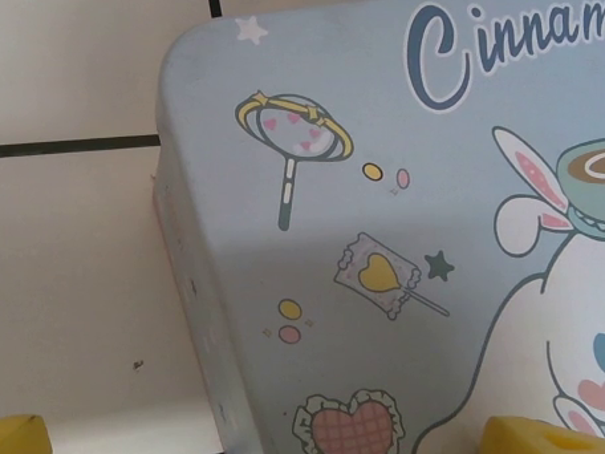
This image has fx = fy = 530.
Query: Work out how far the blue-and-pink cartoon tin at (x=393, y=234) is from the camera's viewpoint. No need to be exact.
Result: 0.09 meters.
Query: Work out how far the surface at (x=145, y=371) is from the camera's viewpoint. No need to be exact.
Result: 0.15 meters.
Query: Work out how far the surface at (x=267, y=303) is from the camera's viewpoint. No need to be exact.
Result: 0.08 meters.
Query: Work out how far the surface at (x=527, y=339) is from the camera's viewpoint. No need to be exact.
Result: 0.10 meters.
Query: Work out how far the surface at (x=53, y=401) is from the camera's viewpoint. No need to be exact.
Result: 0.14 meters.
Query: Work out how far the surface at (x=106, y=355) is from the camera's viewpoint. No need to be exact.
Result: 0.15 meters.
Query: Along the viewing direction, how far away is the surface at (x=327, y=177)? No need to be exact.
Result: 0.09 meters.
